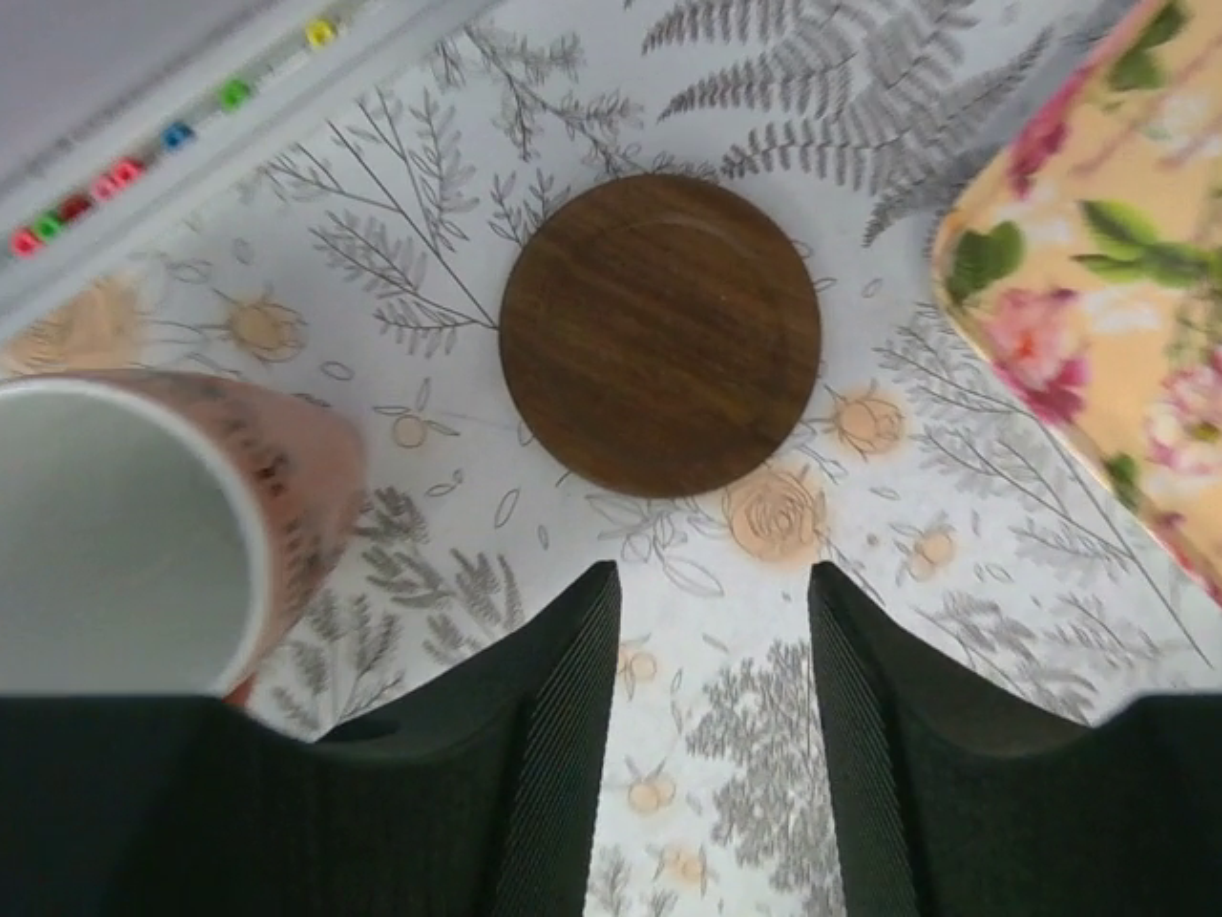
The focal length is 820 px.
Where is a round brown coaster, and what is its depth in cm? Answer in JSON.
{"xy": [661, 319], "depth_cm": 22.8}
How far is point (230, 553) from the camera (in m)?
0.22
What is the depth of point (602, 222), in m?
0.22
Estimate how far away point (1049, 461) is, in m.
0.25
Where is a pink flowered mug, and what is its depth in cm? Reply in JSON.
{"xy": [138, 495], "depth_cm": 19.5}
